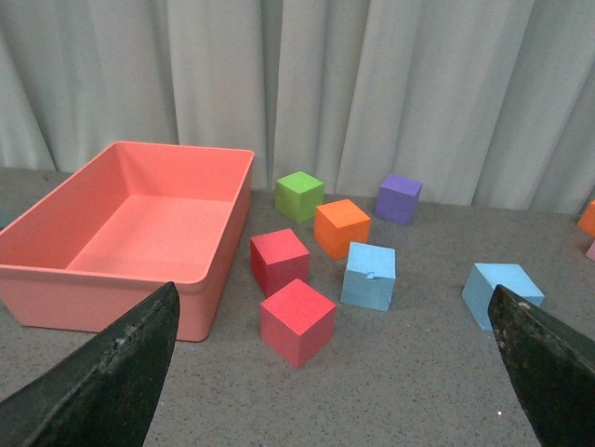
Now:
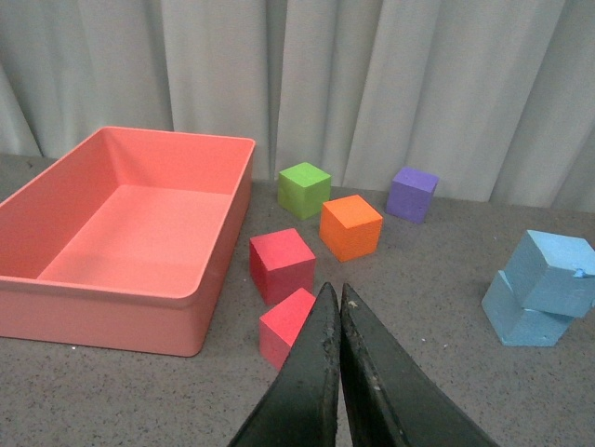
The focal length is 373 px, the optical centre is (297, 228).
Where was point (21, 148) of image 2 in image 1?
[37, 163]
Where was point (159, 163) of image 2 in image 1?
[166, 174]
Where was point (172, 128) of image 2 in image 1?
[177, 142]
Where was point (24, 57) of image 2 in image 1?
[43, 80]
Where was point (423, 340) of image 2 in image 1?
[408, 325]
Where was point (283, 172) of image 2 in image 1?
[279, 180]
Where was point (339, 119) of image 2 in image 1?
[331, 132]
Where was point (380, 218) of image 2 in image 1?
[368, 219]
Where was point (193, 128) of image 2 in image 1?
[197, 142]
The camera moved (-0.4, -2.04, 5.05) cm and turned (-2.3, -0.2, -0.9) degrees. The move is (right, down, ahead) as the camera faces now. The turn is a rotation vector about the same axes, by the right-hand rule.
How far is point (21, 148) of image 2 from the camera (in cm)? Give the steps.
Match in image 1: (37, 163)
Lens distortion: small
Without the rotation = (37, 163) rotated by (2.3, 0.2, 0.9) degrees = (38, 144)
Shift in x = 38 - 21 = 17 px
Pixels from centre = 38 - 297 = -259 px
Depth = (focal length * move right - pixels from centre * move ahead) / shift = (373 * (-0.4) - (-259) * 5.05) / 17 = (-149.2 - (-1307.95)) / 17 = 1158.75 / 17 = 68.2 cm
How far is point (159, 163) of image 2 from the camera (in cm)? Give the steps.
Match in image 1: (166, 174)
Lens distortion: small
Without the rotation = (166, 174) rotated by (2.3, 0.2, 0.9) degrees = (168, 157)
Shift in x = 168 - 159 = 9 px, too small to triangulate
Depth ≈ 60.2 cm
